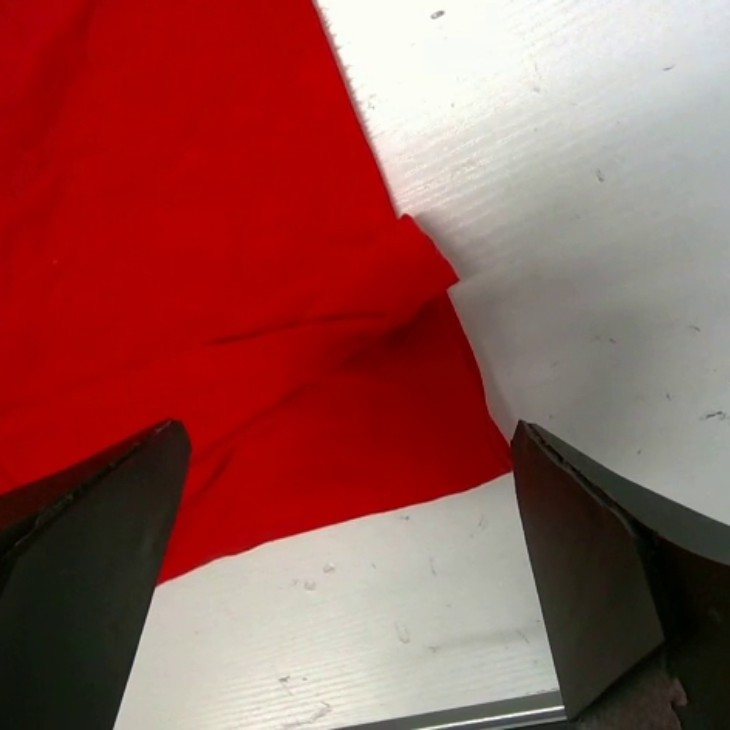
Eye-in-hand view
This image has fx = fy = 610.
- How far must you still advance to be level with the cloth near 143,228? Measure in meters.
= 0.106
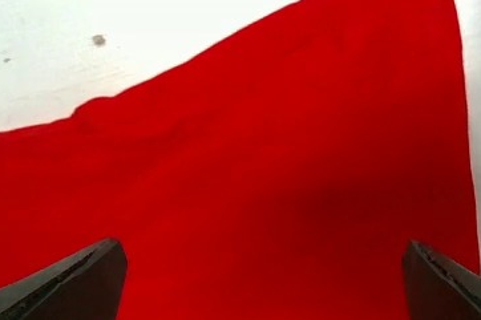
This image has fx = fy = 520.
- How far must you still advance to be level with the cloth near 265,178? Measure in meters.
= 0.094
